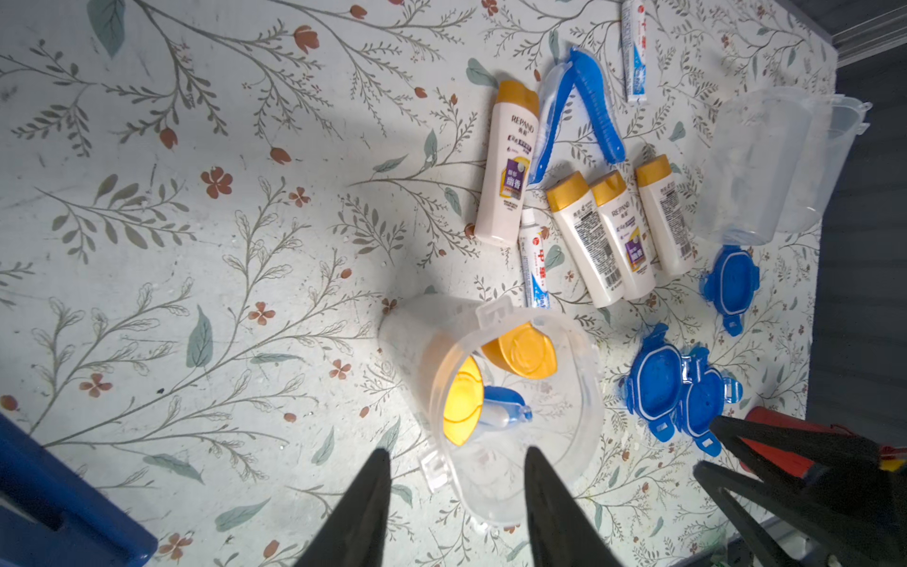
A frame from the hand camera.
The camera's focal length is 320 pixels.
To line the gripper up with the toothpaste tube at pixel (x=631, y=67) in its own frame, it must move 125 mm up.
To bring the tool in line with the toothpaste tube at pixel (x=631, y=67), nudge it right.
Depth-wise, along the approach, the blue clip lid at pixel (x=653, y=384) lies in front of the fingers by 215 mm.
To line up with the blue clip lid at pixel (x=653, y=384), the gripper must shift right.
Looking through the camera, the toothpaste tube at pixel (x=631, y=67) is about 314 mm away.
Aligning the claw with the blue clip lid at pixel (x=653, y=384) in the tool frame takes 233 mm right and 175 mm down.
